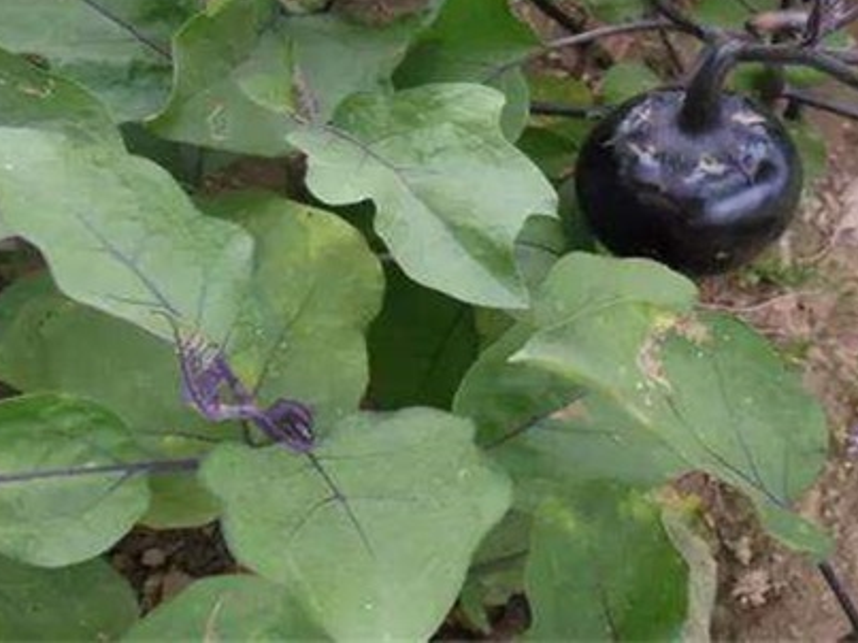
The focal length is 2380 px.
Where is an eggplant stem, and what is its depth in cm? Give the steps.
Position in the image: (707, 88)
Edge pixels: (690, 133), (727, 41)
Size in the image = sqrt((727 - 690)^2 + (133 - 41)^2) = 99 px
Physical size: about 4.3 cm
Depth = focal length * physical size / size in the image = 2380 * 4.3 / 99 = 103.4 cm
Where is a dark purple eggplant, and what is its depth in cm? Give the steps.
Position in the image: (688, 175)
Edge pixels: (575, 186), (799, 167)
Size in the image = sqrt((799 - 575)^2 + (186 - 167)^2) = 225 px
Physical size: about 10.0 cm
Depth = focal length * physical size / size in the image = 2380 * 10.0 / 225 = 105.8 cm
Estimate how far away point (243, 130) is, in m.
1.040
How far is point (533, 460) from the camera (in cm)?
100.3
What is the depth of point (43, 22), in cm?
105.2
